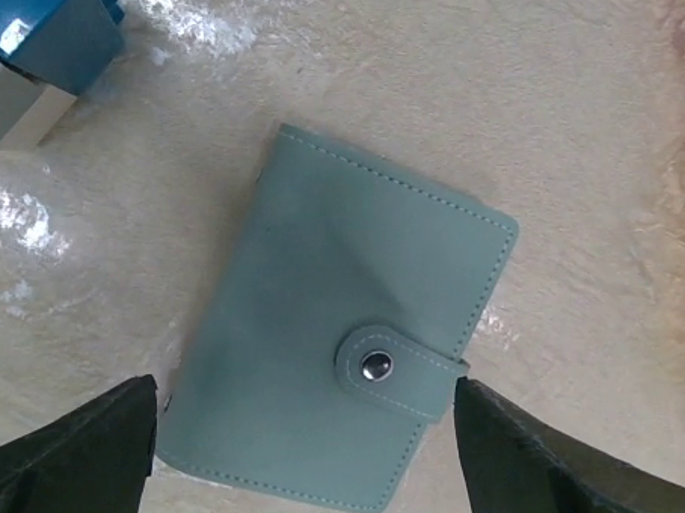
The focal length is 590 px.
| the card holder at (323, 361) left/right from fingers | 0.2 inches right |
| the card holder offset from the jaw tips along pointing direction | 0.7 inches |
